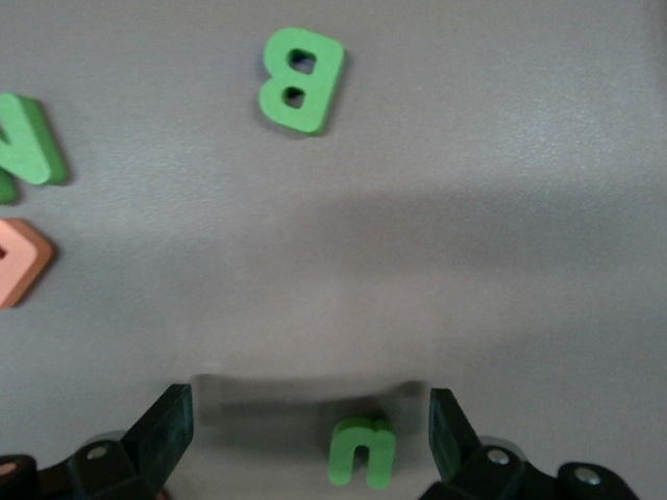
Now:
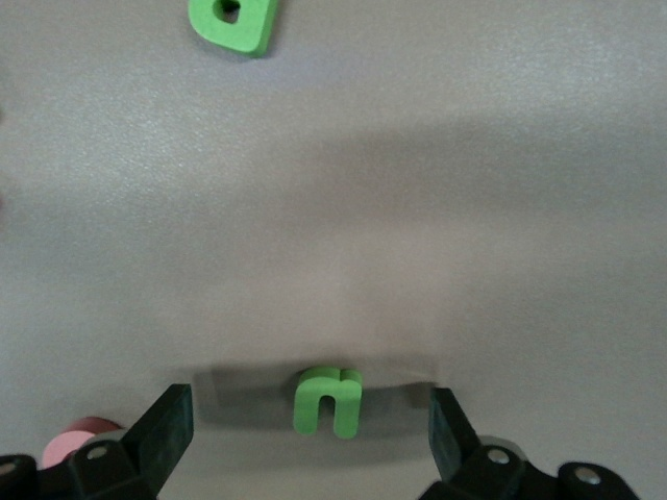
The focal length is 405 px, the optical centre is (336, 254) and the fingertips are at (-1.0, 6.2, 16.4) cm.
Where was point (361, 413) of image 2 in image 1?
[394, 464]
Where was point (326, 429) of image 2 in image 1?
[361, 480]
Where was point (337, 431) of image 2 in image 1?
[370, 481]
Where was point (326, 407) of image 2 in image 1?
[361, 459]
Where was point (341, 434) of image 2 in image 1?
[374, 485]
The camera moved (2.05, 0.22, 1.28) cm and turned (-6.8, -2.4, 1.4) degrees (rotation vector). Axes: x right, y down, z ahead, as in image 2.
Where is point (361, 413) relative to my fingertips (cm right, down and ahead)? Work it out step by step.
Same point in image 1: (394, 464)
Lens distortion: small
Without the rotation = (394, 464) rotated by (6.8, 2.4, -1.4) degrees = (412, 406)
Disparity in x = 412 - 361 = 51 px
Pixels from centre = 412 - 336 = 76 px
Depth = (focal length * move right - pixels from centre * move ahead) / disparity = (405 * 2.05 - 76 * 1.28) / 51 = (830.25 - 97.28) / 51 = 732.97 / 51 = 14.4 cm
Right of the camera = (x - centre x) * depth / focal length = (361 - 336) * 14.4 / 405 = 0.9 cm
Down from the camera = (y - centre y) * depth / focal length = (413 - 254) * 14.4 / 405 = 5.7 cm
Offset = (right, down, depth) - fingertips = (0.9, 5.7, 14.4) - (-1.0, 6.2, 16.4) = (1.9, -0.5, -2.0) cm
Would the fingertips close on that exact spot? yes
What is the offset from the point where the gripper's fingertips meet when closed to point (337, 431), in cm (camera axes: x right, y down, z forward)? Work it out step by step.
Same point in image 1: (370, 481)
Lens distortion: small
Without the rotation = (370, 481) rotated by (6.8, 2.4, -1.4) degrees = (389, 421)
Disparity in x = 389 - 337 = 52 px
Pixels from centre = 389 - 336 = 53 px
Depth = (focal length * move right - pixels from centre * move ahead) / disparity = (405 * 2.05 - 53 * 1.28) / 52 = (830.25 - 67.84) / 52 = 762.41 / 52 = 14.7 cm
Right of the camera = (x - centre x) * depth / focal length = (337 - 336) * 14.7 / 405 = 0.0 cm
Down from the camera = (y - centre y) * depth / focal length = (431 - 254) * 14.7 / 405 = 6.4 cm
Offset = (right, down, depth) - fingertips = (0.0, 6.4, 14.7) - (-1.0, 6.2, 16.4) = (1.0, 0.2, -1.7) cm
Would the fingertips close on that exact spot? yes
